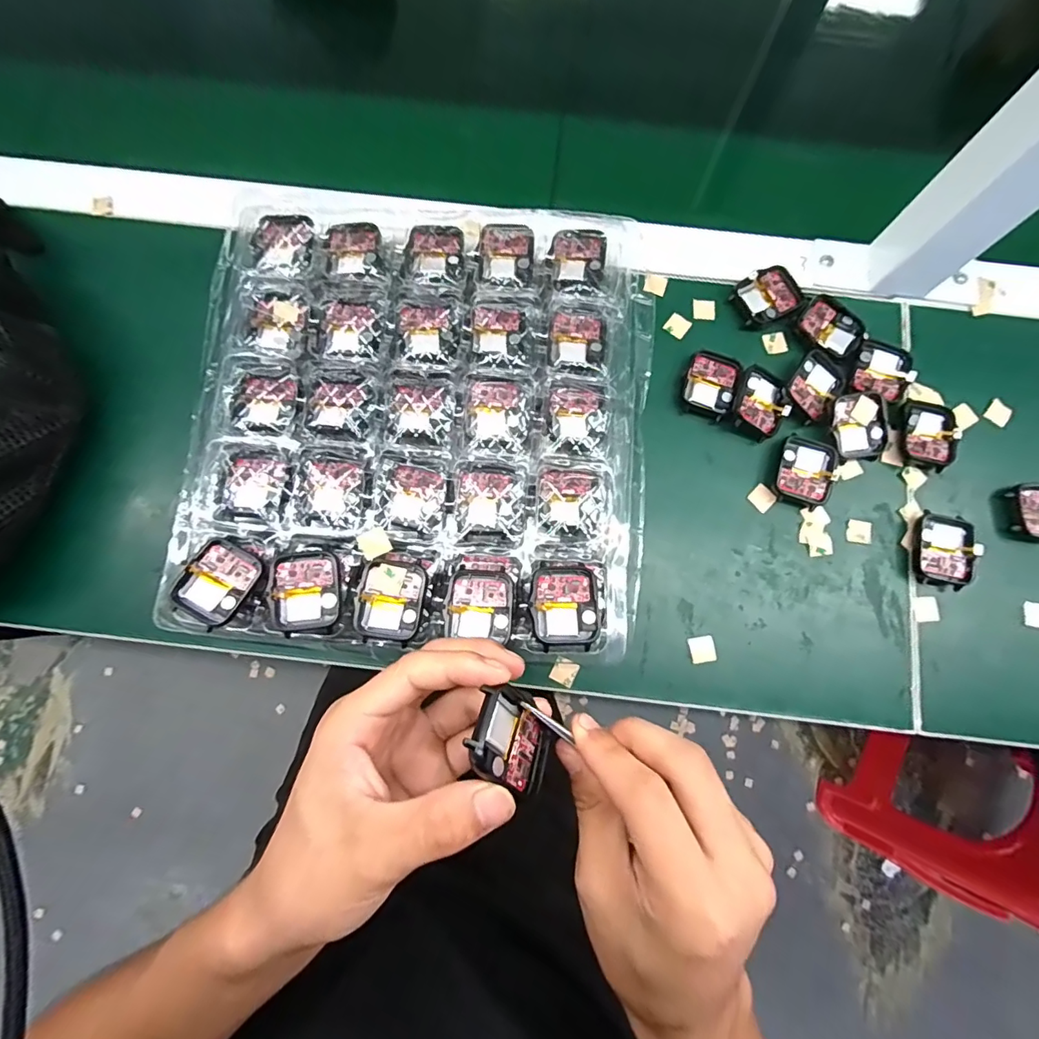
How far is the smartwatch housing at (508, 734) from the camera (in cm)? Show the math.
Edge pixels: (527, 695), (492, 782)
True size ≈ 4.0 cm
Apparent size = √((527 - 492)² + (782 - 695)²) = 94 px
Focal length ≈ 480 px
Distance from the camera = focal length · true size / apparent size = 480 · 4.0 / 94 = 20.4 cm
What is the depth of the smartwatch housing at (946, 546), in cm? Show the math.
Edge pixels: (953, 517), (953, 590)
True size ≈ 4.8 cm
Apparent size = 590 - 517 = 73 px
Distance from the camera = focal length · true size / apparent size = 480 · 4.8 / 73 = 31.6 cm
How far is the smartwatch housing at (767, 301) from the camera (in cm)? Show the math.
Edge pixels: (738, 313), (795, 282)
True size ≈ 4.7 cm
Apparent size = √((795 - 738)² + (313 - 282)²) = 65 px
Distance from the camera = focal length · true size / apparent size = 480 · 4.7 / 65 = 34.7 cm
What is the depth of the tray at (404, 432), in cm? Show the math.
Edge pixels: (185, 469), (644, 469)
True size ≈ 29.7 cm
Apparent size = 644 - 185 = 459 px
Distance from the camera = focal length · true size / apparent size = 480 · 29.7 / 459 = 31.1 cm
